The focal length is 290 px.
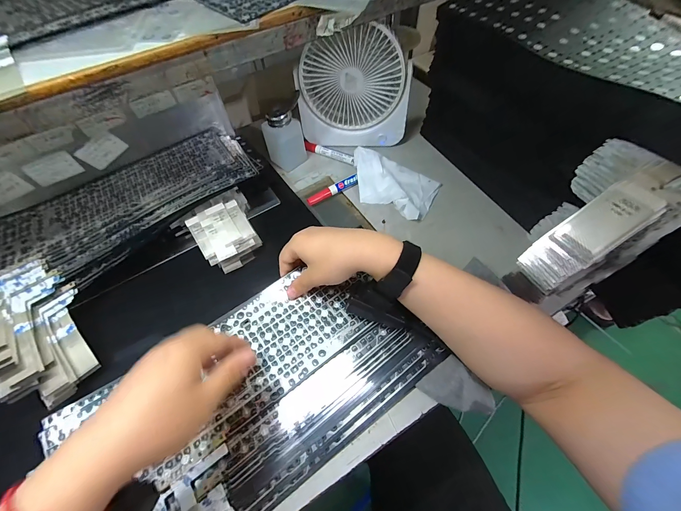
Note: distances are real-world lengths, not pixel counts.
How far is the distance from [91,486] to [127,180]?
42.9 centimetres

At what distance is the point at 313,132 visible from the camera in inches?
21.99

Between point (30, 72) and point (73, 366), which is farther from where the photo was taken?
point (73, 366)

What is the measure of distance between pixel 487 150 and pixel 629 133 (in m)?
0.187

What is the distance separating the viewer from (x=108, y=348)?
36.4cm

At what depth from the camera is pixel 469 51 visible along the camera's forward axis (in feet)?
1.285

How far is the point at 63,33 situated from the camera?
289mm

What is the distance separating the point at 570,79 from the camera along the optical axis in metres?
0.291

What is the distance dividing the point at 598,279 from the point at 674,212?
12.9 cm

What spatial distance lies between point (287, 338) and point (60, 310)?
0.292 meters

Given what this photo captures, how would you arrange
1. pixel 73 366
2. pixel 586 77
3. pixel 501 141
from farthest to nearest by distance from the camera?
pixel 501 141 > pixel 73 366 > pixel 586 77

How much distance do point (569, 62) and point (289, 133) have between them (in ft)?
1.253

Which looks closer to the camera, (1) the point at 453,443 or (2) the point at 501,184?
(2) the point at 501,184

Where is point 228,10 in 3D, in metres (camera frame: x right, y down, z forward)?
(-0.118, -0.257, 0.301)

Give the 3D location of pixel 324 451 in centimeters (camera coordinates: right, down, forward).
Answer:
(-1.6, 20.3, 29.6)

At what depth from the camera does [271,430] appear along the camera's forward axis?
0.298m

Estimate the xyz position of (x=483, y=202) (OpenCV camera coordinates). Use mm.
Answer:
(235, -87, 470)

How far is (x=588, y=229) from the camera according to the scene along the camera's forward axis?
0.858ft

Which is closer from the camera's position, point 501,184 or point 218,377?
point 218,377

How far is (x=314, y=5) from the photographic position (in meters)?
0.303

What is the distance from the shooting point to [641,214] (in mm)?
242

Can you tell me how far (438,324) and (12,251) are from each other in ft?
1.867

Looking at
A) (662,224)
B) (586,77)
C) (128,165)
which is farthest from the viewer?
(128,165)
